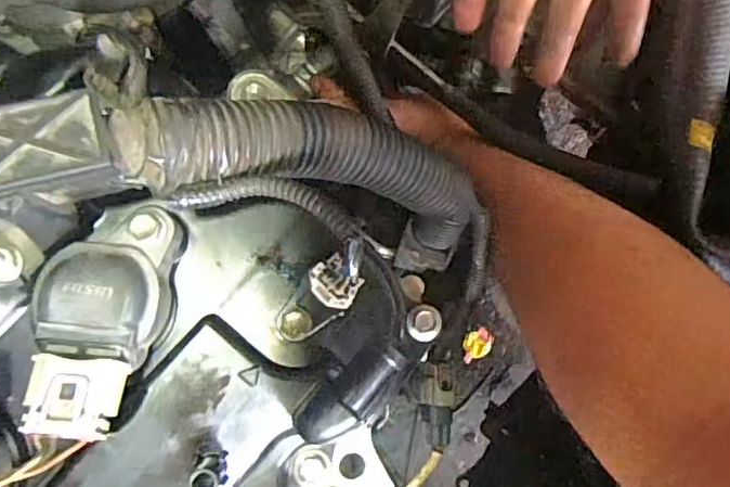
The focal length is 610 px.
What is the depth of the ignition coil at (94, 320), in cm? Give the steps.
Edge pixels: (128, 204), (82, 441)
Actual size ≈ 8.5 cm
Apparent size = sqrt((128 - 82)^2 + (441 - 204)^2) = 241 px
Depth = focal length * actual size / apparent size = 610 * 8.5 / 241 = 21.5 cm
